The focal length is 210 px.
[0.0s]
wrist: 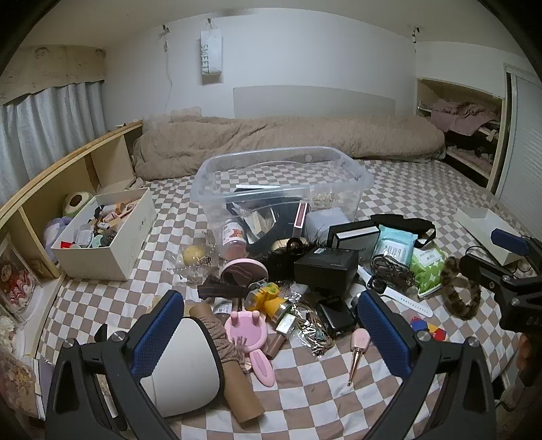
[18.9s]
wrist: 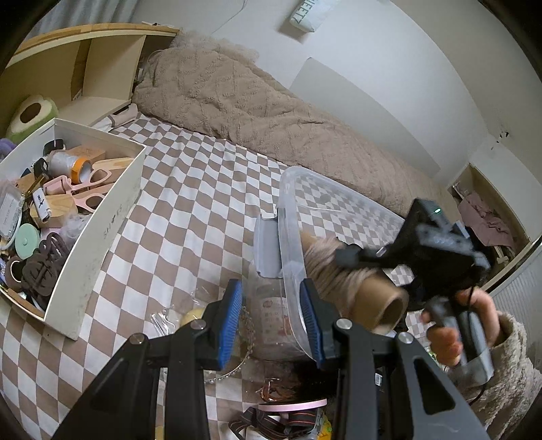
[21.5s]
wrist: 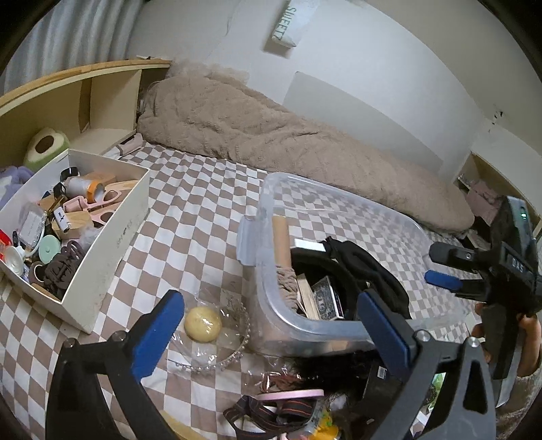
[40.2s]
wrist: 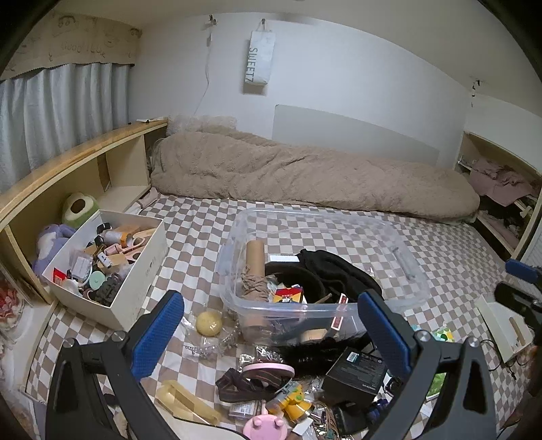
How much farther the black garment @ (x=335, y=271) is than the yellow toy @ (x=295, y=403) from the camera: 18.4 centimeters.
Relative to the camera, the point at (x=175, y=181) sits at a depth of 82.0 centimeters.
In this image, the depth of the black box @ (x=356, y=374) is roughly 27.7 centimeters.
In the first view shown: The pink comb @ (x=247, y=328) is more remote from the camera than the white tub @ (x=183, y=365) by 11.5 centimeters.
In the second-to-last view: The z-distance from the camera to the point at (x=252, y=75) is 77.1 centimeters.
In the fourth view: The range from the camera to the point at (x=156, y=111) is 93.0 centimeters.
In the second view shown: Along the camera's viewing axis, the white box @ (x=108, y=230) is 24.4 centimeters out.
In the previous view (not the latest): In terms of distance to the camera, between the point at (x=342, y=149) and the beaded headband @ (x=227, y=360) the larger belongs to the point at (x=342, y=149).
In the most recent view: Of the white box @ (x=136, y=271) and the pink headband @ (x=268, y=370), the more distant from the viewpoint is the white box.
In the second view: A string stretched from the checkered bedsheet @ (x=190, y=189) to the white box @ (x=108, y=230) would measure 22.2 centimeters.
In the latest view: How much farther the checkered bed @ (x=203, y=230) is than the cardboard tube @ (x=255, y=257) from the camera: 24.3 centimeters.
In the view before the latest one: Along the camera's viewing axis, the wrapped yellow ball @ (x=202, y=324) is 28.9 centimeters out.
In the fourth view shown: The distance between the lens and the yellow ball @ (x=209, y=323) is 41.1 centimeters.
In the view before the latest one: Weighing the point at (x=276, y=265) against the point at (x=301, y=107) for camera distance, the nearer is the point at (x=276, y=265).
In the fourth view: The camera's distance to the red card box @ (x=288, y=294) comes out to 42.5 centimeters.
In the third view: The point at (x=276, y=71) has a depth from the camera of 76.1 centimeters.
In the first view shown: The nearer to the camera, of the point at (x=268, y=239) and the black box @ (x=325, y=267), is the black box @ (x=325, y=267).
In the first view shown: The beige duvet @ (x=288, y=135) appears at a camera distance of 99.4 centimeters.
